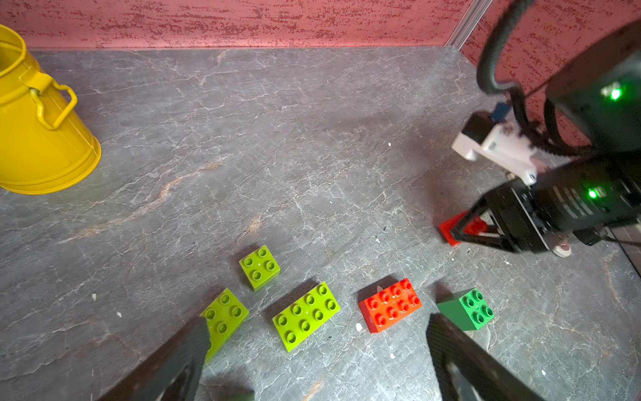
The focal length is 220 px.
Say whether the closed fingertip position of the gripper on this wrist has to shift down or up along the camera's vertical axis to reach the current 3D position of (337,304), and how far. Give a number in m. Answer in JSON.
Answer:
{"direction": "down", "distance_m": 0.053}

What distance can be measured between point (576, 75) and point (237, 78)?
422 mm

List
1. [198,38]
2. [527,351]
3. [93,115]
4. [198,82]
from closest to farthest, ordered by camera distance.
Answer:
1. [527,351]
2. [93,115]
3. [198,82]
4. [198,38]

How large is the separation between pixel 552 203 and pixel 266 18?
52.4 cm

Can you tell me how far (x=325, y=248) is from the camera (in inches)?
11.16

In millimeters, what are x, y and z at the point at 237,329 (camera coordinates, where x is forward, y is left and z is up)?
(221, 80, -121)

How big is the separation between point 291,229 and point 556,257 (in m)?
0.431

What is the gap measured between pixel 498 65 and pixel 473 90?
15.9 cm

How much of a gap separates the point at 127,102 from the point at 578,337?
69.5 cm

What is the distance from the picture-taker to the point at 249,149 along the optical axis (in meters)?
0.331

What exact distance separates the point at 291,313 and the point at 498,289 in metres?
0.290

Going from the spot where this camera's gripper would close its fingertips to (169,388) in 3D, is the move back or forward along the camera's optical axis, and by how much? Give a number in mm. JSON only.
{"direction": "back", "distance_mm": 21}

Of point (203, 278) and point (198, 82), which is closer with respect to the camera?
point (203, 278)

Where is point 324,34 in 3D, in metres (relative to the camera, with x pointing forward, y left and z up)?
(0.523, -0.014, 0.357)

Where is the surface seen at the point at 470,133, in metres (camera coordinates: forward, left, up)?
(0.261, -0.177, 0.070)

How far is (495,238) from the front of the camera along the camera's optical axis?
25.1cm

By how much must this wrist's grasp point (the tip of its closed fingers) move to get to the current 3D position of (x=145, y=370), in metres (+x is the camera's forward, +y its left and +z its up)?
(-0.029, 0.051, 0.003)

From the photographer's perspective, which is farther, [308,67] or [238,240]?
[308,67]

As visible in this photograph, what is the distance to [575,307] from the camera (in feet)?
1.070

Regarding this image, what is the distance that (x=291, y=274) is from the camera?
0.259 metres

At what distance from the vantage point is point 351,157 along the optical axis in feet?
1.212

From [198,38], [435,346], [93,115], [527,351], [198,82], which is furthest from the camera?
[198,38]

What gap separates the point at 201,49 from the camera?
0.411 meters

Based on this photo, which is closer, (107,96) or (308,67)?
(107,96)

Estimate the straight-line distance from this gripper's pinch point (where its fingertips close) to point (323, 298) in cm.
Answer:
14.8

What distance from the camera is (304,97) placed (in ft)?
1.362

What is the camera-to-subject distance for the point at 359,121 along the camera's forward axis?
0.416m
